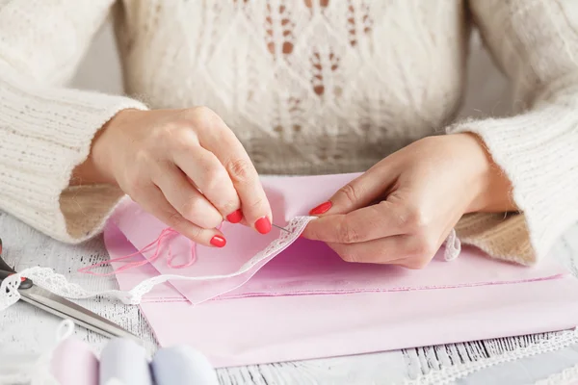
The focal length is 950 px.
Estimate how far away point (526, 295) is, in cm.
62.0
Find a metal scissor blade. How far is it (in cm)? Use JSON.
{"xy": [73, 313], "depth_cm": 57.3}
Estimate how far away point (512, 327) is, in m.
0.58
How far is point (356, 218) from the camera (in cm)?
60.8
